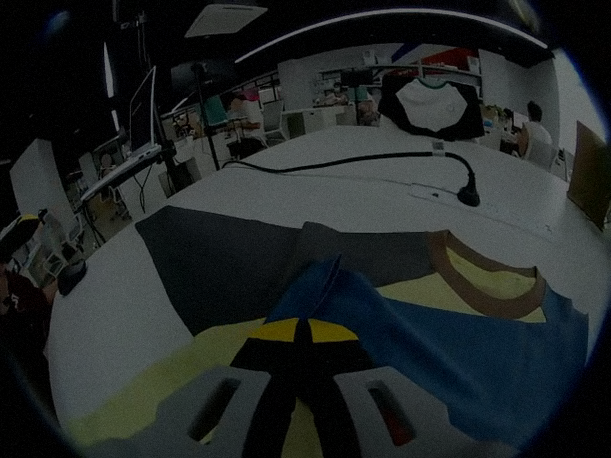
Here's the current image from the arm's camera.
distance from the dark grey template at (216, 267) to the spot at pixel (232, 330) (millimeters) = 77
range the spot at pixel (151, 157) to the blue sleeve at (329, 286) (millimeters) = 558
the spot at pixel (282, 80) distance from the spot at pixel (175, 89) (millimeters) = 5282
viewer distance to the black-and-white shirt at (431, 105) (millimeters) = 588
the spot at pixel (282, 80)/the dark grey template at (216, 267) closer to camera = dark grey template at (216, 267)
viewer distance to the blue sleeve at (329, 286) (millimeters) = 131
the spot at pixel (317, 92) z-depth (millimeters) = 4853
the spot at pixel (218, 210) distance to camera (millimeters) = 281
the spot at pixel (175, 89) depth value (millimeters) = 1221
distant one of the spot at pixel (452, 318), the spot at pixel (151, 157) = spot at pixel (151, 157)
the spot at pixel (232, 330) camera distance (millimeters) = 118
